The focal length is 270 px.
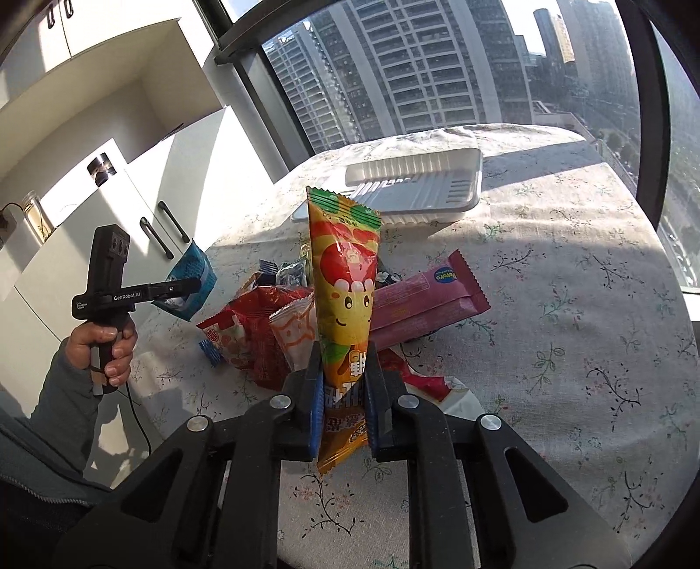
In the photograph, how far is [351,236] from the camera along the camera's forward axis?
8.7cm

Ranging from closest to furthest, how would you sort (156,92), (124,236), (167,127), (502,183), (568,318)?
(568,318) < (124,236) < (502,183) < (156,92) < (167,127)

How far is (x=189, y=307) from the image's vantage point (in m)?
0.303

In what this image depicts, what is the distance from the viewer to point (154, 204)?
526 mm

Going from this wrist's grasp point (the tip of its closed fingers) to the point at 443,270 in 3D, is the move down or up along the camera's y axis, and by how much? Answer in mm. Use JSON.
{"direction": "up", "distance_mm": 44}

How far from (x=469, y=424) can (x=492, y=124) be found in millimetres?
680

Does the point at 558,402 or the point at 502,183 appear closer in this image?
the point at 558,402

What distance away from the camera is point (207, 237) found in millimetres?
666

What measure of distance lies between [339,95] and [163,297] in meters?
0.742

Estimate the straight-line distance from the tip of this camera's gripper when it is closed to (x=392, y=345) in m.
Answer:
0.057

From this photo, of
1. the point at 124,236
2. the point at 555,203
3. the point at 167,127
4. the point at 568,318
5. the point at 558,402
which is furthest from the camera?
the point at 167,127

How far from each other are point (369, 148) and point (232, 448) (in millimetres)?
719

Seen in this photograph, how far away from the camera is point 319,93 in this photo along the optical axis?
2.286ft

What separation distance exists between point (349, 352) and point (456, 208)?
0.231 m

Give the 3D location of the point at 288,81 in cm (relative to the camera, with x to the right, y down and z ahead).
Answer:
(-17.4, -65.2, 69.6)

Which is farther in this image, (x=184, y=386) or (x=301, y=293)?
(x=184, y=386)

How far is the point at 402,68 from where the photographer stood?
543 millimetres

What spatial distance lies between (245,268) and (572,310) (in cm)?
42.8

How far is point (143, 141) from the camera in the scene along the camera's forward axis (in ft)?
2.463

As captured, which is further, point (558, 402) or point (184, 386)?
point (184, 386)

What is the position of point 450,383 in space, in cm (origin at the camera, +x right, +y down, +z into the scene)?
(6.6, 6.2, 14.6)

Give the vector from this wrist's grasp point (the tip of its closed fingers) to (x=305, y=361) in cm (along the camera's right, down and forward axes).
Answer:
(-2.2, 1.0, 2.2)

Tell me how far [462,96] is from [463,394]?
0.715 m

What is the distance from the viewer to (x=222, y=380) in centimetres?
25.3

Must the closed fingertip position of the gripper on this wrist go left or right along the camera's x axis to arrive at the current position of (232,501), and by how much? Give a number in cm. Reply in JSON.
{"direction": "left", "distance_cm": 2.3}

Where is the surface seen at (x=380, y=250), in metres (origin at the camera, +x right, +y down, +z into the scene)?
(0.045, -0.037, 0.313)

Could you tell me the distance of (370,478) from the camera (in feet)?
0.459
